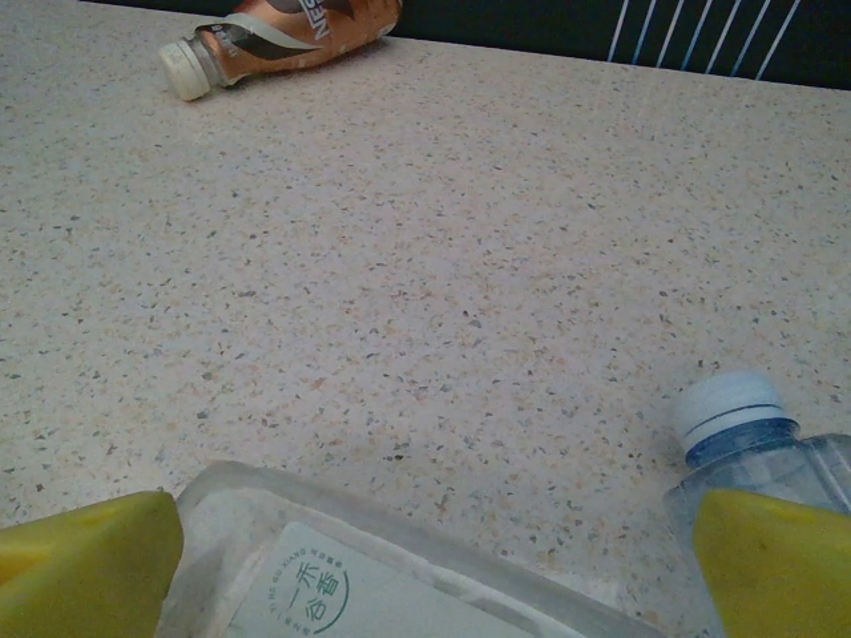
> right shift needed to reach the brown bottle at (287,33)? Yes or no?
No.
> What is the remaining forward travel for the fingers to reach the brown bottle at (287,33)?
About 309 mm.
> Teleop check: in the wrist view, should I jog up or down to line up with the brown bottle at (287,33), and how far?
Up 93 mm.
